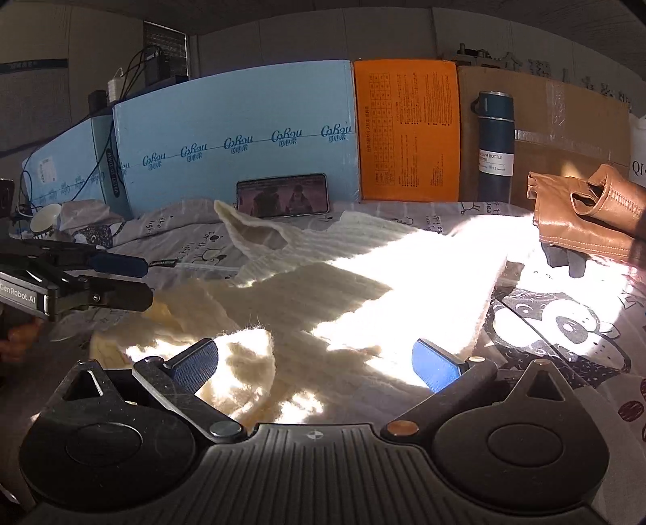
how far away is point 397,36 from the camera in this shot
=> 290.9 cm
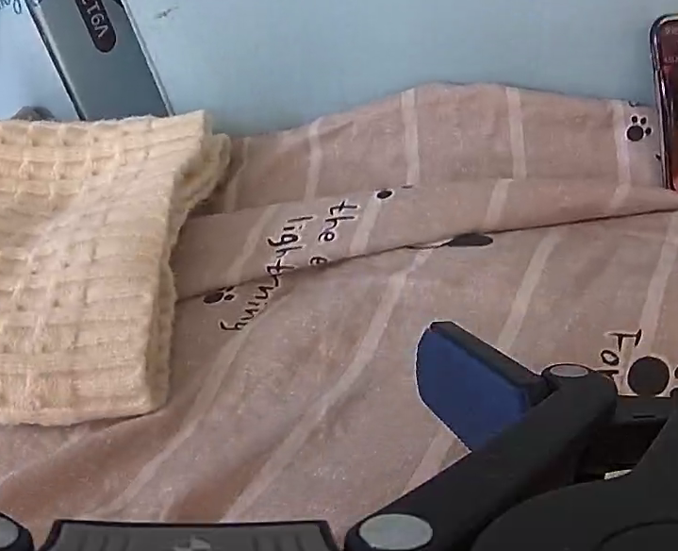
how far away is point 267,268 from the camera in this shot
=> 27.7 cm
